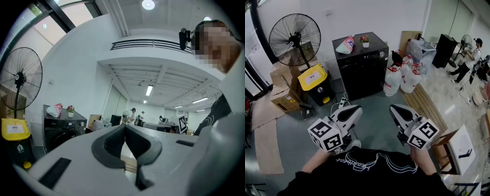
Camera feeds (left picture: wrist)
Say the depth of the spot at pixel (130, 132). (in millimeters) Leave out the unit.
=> 86
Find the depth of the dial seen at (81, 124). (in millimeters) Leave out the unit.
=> 666
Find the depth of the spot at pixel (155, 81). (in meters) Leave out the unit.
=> 2.324
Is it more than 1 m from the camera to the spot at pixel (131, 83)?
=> yes
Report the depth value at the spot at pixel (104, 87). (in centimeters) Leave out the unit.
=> 230.9
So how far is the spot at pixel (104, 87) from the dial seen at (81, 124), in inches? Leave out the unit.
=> 72.2
